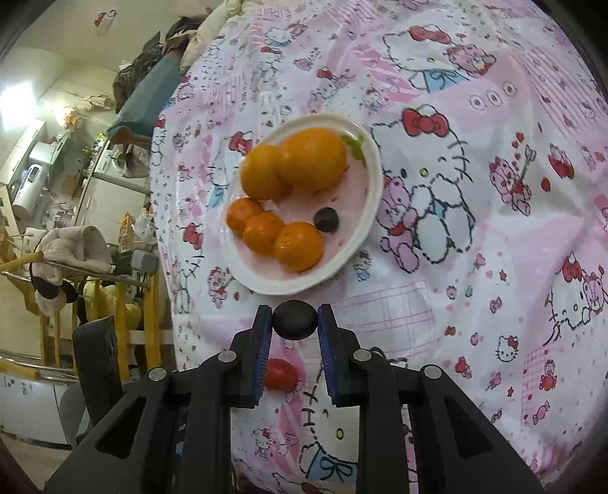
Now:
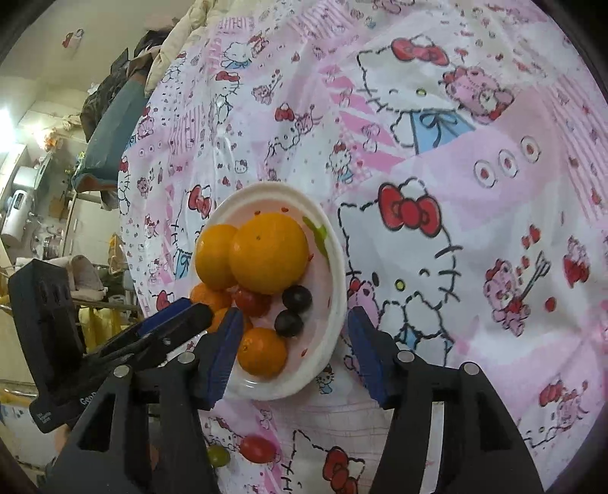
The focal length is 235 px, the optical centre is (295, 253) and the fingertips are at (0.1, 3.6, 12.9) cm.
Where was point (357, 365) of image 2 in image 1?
[393, 246]
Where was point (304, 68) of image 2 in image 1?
[340, 44]
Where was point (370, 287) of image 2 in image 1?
[399, 179]
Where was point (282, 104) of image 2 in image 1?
[323, 67]
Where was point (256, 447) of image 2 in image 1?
[278, 369]
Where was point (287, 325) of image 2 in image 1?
[325, 220]
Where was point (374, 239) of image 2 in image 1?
[400, 145]
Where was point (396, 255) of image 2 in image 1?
[418, 152]
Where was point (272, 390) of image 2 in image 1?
[309, 279]
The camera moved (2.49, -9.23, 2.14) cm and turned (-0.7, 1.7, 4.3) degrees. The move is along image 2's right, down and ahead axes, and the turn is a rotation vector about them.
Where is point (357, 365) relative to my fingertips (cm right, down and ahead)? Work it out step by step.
Same point in image 1: (393, 246)
Lens distortion: too large to triangulate
Estimated depth ≈ 14.9 cm
Right of the camera ≈ 4.4 cm
Down from the camera ≈ 8.0 cm
From the fingertips = (right, down, depth) − fingertips = (4.4, 8.0, 14.9) − (0.1, 3.6, 12.9) = (4.3, 4.4, 2.0) cm
Between the fingers? no
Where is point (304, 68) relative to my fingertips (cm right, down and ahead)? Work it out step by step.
Same point in image 1: (340, 44)
Lens distortion: too large to triangulate
Estimated depth ≈ 20.8 cm
Right of the camera ≈ 1.1 cm
Down from the camera ≈ -21.3 cm
From the fingertips = (right, down, depth) − fingertips = (1.1, -21.3, 20.8) − (0.1, 3.6, 12.9) = (1.0, -24.9, 7.9) cm
Between the fingers? no
